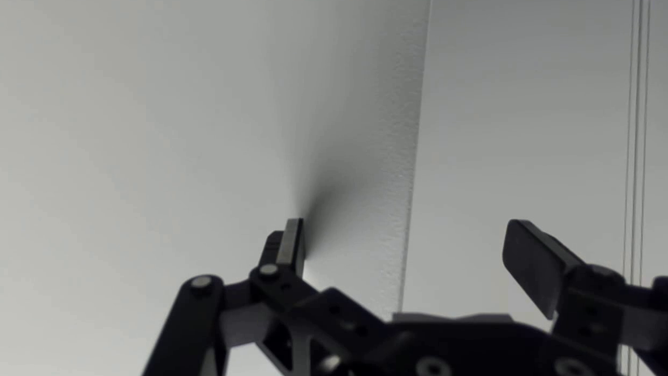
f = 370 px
**Question:** Camera distance of the surface at 649,22? I need it in m.
**Answer:** 0.768 metres

**Question:** Please tell me the depth of the surface at 655,192 as seen from the camera. I need it in m.
**Answer:** 0.719 metres

**Question:** I want to know how far the surface at 545,172 is from the camera. I need it in m.
**Answer:** 0.694 metres

**Question:** The surface at 558,159 is how far from the camera? I need it in m.
**Answer:** 0.699 metres

**Question:** What's the depth of the surface at 632,65 in this frame? I need it in m.
**Answer:** 0.749 metres

**Question:** How far into the scene is the surface at 638,175, counting from the camera? I need it in m.
**Answer:** 0.707 metres

**Question:** Estimate the camera's range to the surface at 569,32. I need it in m.
**Answer:** 0.711 metres

